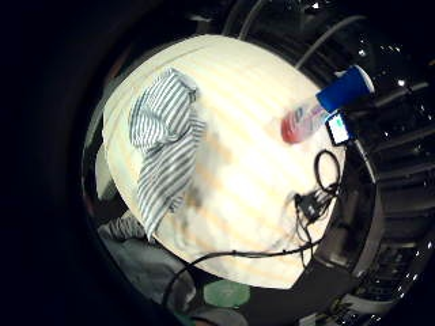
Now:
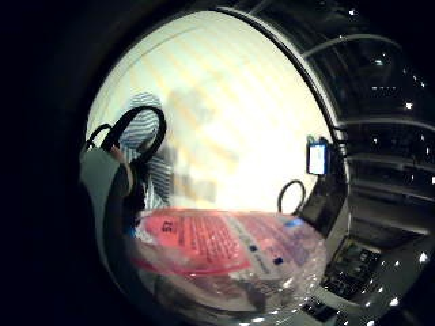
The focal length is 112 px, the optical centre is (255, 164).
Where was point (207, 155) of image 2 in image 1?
[243, 119]
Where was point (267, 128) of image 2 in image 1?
[287, 105]
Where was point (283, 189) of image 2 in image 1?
[316, 158]
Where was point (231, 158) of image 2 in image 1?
[264, 122]
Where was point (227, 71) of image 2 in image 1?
[248, 72]
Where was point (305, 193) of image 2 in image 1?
[338, 164]
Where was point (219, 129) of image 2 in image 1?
[251, 103]
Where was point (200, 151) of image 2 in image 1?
[237, 116]
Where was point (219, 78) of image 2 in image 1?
[244, 76]
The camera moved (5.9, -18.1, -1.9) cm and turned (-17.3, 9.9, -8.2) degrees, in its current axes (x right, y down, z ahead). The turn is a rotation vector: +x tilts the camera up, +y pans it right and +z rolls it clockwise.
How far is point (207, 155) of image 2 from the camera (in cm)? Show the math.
Match in image 1: (243, 119)
Lens distortion: small
With the camera's turn undone = (243, 119) rotated by (17.3, -9.9, 8.2) degrees = (229, 67)
Disparity in y = 67 - 155 = -88 px
Pixels from centre = 67 - 164 = -97 px
Depth = (focal length · move down - pixels from centre · move ahead) / disparity = (112 · (-18.1) - (-97) · (-1.9)) / (-88) = (-2027.2 - 184.3) / (-88) = -2211.5 / (-88) = 25.1 cm
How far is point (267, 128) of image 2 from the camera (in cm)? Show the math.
Match in image 1: (287, 105)
Lens distortion: too large to triangulate
Depth ≈ 30.0 cm
